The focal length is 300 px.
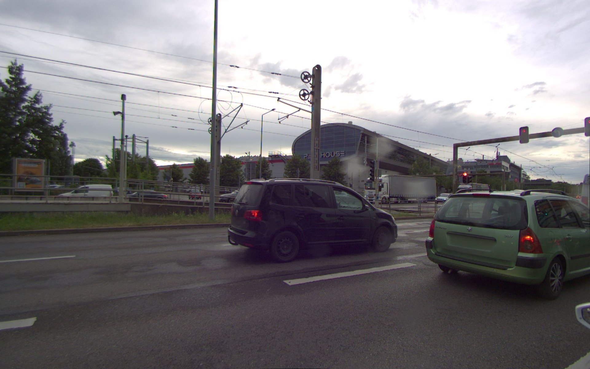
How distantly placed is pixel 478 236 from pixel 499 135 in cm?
2105

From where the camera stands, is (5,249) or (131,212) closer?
(5,249)

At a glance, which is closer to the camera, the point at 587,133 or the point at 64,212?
the point at 64,212

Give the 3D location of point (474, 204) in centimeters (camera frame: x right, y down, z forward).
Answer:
(272, 27, 465)

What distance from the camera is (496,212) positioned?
4.45 metres

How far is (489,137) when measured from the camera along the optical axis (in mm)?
22100

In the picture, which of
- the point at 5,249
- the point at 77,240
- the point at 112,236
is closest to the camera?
the point at 5,249

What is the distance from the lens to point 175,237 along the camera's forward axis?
815cm

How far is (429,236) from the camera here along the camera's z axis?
5244 millimetres

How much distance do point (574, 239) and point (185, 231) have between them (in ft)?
29.7

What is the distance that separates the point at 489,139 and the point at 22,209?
86.7 feet

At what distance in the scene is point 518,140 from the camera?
66.6 ft

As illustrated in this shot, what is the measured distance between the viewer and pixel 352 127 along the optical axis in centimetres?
7225

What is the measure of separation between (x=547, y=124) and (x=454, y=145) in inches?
244

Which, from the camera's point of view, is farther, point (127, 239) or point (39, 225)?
point (39, 225)

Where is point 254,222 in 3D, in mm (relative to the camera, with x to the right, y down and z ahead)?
(-804, 650, 5761)

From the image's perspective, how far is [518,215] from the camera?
4247 mm

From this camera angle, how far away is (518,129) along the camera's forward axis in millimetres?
20216

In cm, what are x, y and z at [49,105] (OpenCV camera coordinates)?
(-2465, -780, 3008)

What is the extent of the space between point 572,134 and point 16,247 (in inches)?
1022

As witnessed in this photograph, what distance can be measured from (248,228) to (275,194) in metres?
0.93

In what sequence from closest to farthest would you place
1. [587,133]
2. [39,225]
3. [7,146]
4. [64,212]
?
[39,225], [64,212], [587,133], [7,146]

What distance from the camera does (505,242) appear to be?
422 cm
